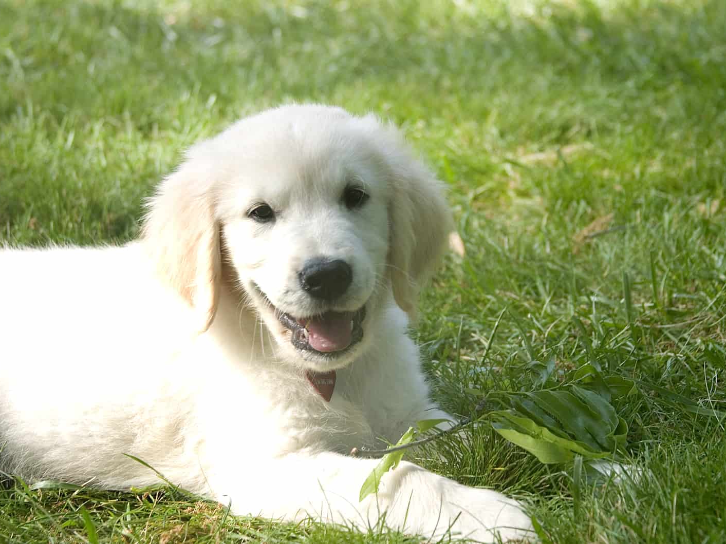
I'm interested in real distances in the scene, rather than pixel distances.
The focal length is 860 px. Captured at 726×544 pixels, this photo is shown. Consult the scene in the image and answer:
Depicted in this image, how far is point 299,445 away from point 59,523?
2.56 feet

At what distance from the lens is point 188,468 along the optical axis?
294 cm

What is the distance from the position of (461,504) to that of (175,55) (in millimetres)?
5527

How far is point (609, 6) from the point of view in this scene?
7727 millimetres

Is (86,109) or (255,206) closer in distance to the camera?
(255,206)

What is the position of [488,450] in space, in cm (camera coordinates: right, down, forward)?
(40, 57, 274)

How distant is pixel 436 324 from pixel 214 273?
1346 mm

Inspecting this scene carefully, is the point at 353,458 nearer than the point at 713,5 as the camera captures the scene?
Yes

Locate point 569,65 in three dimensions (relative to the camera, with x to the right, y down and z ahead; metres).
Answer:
(1.55, -1.55, 6.51)

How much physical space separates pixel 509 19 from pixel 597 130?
8.19ft

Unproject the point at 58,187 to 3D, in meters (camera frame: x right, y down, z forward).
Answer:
(-1.58, -0.44, 4.46)

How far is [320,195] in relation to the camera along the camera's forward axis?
2.74 m

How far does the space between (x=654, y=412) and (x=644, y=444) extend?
172 mm

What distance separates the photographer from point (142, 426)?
2986mm

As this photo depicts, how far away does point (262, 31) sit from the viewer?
7928 millimetres

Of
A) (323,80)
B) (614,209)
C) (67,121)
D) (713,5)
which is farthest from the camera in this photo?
(713,5)

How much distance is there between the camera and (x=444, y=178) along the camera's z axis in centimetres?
511

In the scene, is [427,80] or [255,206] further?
[427,80]

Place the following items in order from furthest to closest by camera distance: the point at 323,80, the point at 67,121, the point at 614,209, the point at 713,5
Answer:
the point at 713,5 > the point at 323,80 > the point at 67,121 > the point at 614,209

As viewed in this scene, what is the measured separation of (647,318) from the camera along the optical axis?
143 inches

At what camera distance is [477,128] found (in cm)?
559

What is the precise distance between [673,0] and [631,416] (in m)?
6.13

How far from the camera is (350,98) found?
19.2ft
